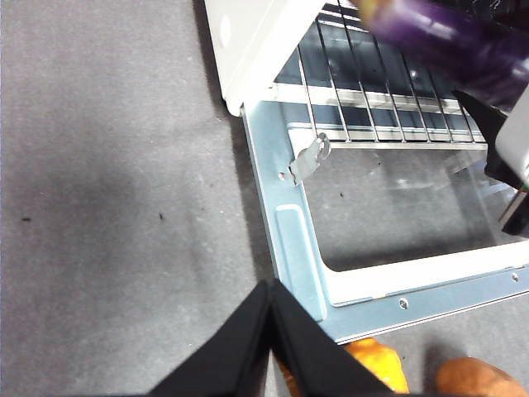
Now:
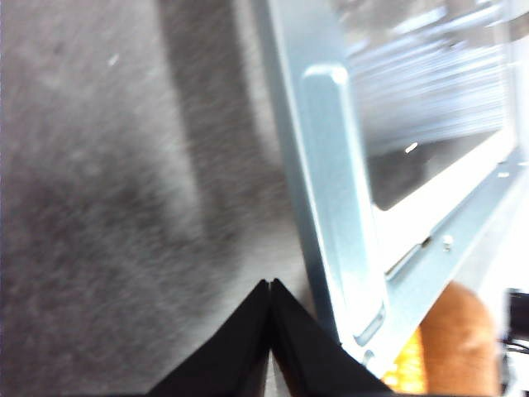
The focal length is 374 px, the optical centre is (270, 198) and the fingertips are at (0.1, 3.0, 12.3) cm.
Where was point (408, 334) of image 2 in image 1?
[349, 336]
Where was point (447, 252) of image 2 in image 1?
[403, 309]
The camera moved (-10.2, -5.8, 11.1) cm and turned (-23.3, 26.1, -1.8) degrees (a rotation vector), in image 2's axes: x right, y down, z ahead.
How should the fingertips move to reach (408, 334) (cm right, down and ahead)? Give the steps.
In image 1: (349, 336)
Lens distortion: small
Corrected for the turn = (349, 336) rotated by (23.3, -26.1, 1.8) degrees = (172, 176)
Shift in x = 172 - 408 = -236 px
Pixels from centre = 172 - 270 = -98 px
Depth = (focal length × move right - pixels from centre × move ahead) / shift = (374 × (-10.2) - (-98) × 11.1) / (-236) = (-3814.8 - (-1087.8)) / (-236) = -2727 / (-236) = 11.6 cm
Right of the camera = (x - centre x) × depth / focal length = (408 - 270) × 11.6 / 374 = 4.3 cm
Down from the camera = (y - centre y) × depth / focal length = (334 - 198) × 11.6 / 374 = 4.2 cm
From the fingertips = (right, down, depth) - fingertips = (4.3, 4.2, 11.6) - (0.1, 3.0, 12.3) = (4.2, 1.2, -0.7) cm
Between the fingers? maybe
